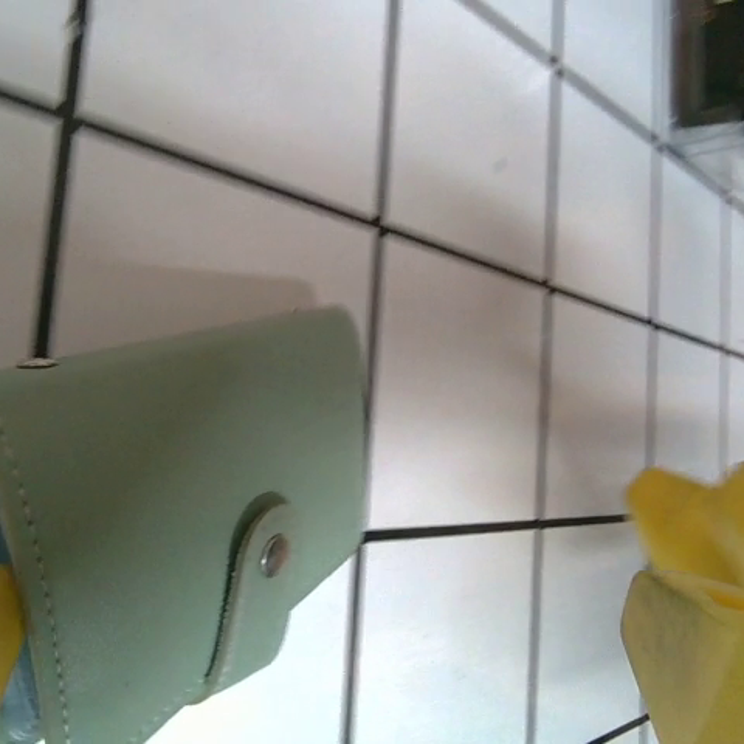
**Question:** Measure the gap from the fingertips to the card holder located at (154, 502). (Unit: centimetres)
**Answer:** 3.6

